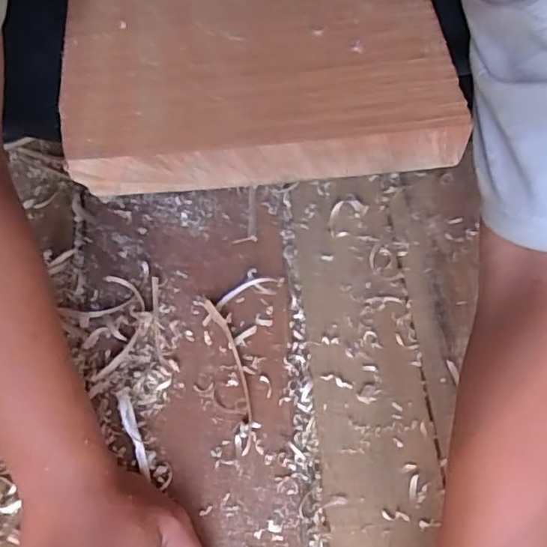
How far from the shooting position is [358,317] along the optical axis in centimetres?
44.7

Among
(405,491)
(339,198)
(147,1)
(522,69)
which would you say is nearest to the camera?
(522,69)

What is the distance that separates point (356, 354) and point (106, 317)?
193 millimetres

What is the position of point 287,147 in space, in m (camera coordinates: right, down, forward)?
(0.007, -0.061, 0.276)

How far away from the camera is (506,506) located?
0.28 m

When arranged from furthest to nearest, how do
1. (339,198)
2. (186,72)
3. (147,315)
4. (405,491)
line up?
(339,198)
(147,315)
(405,491)
(186,72)

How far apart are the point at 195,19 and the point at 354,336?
25.0 cm

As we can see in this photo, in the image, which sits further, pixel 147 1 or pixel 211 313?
pixel 211 313

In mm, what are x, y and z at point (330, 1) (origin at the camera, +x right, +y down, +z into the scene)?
(32, -153, 321)

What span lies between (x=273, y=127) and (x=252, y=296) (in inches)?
7.82

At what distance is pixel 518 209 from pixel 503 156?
26mm

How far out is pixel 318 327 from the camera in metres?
0.44

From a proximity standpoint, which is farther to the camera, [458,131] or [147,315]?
[147,315]

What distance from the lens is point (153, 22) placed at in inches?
12.50

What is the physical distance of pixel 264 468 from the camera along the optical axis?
398mm

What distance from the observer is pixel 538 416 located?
0.27 meters

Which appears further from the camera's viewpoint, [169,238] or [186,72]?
[169,238]

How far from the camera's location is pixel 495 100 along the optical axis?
26.3 centimetres

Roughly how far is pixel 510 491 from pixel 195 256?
28.9 centimetres

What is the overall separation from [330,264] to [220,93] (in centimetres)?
20.6

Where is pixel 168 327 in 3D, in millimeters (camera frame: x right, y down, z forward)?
(-81, 42, 439)

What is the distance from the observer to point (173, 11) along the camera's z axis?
1.051 ft

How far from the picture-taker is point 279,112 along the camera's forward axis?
0.28 meters
